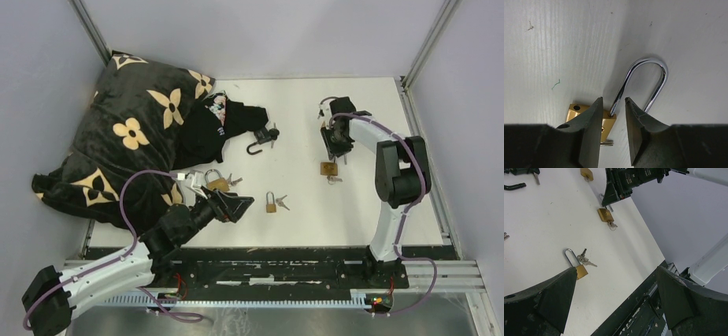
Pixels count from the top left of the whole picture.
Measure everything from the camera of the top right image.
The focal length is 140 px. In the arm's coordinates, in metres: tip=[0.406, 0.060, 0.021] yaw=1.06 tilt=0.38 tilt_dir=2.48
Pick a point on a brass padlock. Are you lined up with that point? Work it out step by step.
Brass padlock: at (605, 120)
Going straight down, the gripper lands at: (613, 94)
Gap right in the picture ≈ -0.010 m
Gap up in the picture ≈ -0.027 m
Picture right, in the arm's axes = (cos(yaw), sin(yaw)) = (cos(1.06), sin(1.06)) = (0.489, 0.872)
Picture up, in the arm's axes = (-sin(yaw), cos(yaw)) = (-0.872, 0.489)
Move = gap right × picture right + gap up × picture up = -0.010 × (0.489, 0.872) + (-0.027) × (-0.872, 0.489) = (0.019, -0.022) m
Target = tip + move = (0.406, 0.060) + (0.019, -0.022) = (0.425, 0.038) m
Length of the move = √(0.019² + (-0.022)²) = 0.029 m
Lined up (within 0.02 m)? 0.029 ≥ 0.02, so no
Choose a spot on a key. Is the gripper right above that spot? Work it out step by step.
Key: at (606, 142)
Going straight down, the gripper lands at: (613, 94)
Gap right in the picture ≈ -0.011 m
Gap up in the picture ≈ -0.084 m
Picture right, in the arm's axes = (cos(yaw), sin(yaw)) = (cos(1.06), sin(1.06)) = (0.489, 0.872)
Picture up, in the arm's axes = (-sin(yaw), cos(yaw)) = (-0.872, 0.489)
Move = gap right × picture right + gap up × picture up = -0.011 × (0.489, 0.872) + (-0.084) × (-0.872, 0.489) = (0.068, -0.051) m
Target = tip + move = (0.406, 0.060) + (0.068, -0.051) = (0.474, 0.009) m
Length of the move = √(0.068² + (-0.051)²) = 0.085 m
Lined up (within 0.02 m)? 0.085 ≥ 0.02, so no
